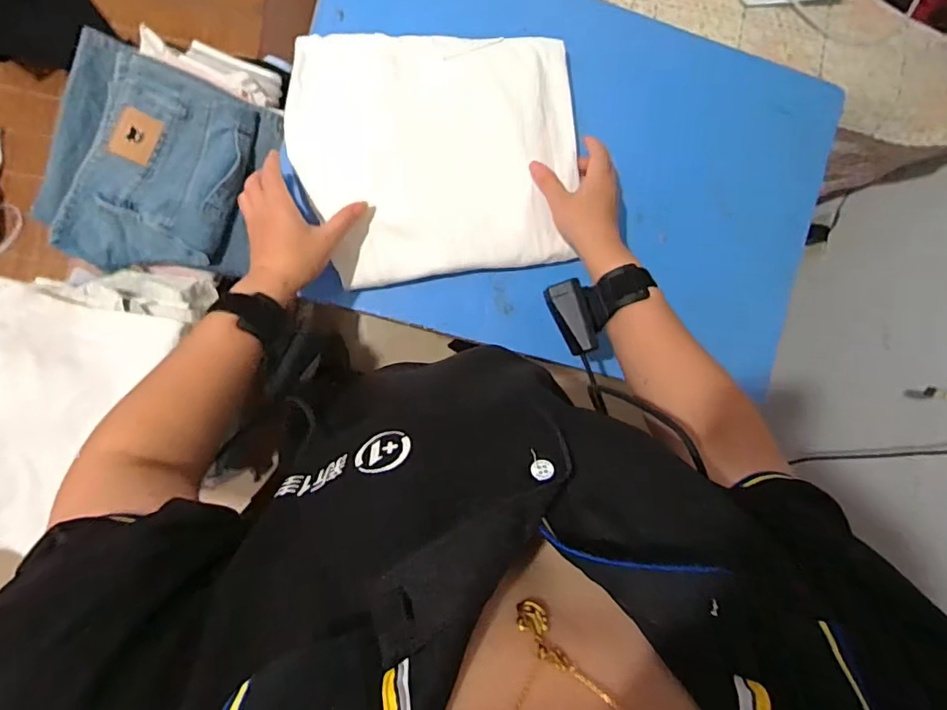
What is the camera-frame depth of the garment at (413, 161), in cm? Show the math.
Opposite edges: (285, 155), (576, 155)
Physical size parallel to the image plane ≈ 29.5 cm
Size in the image = 576 − 285 = 291 px
Focal length ≈ 530 px
Distance = focal length × physical size / size in the image = 530 × 29.5 / 291 = 53.7 cm
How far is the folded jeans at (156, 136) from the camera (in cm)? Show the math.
Opposite edges: (163, 61), (103, 271)
Physical size parallel to the image plane ≈ 28.3 cm
Size in the image = √((163 − 103)² + (271 − 61)²) = 218 px
Distance = focal length × physical size / size in the image = 530 × 28.3 / 218 = 68.8 cm
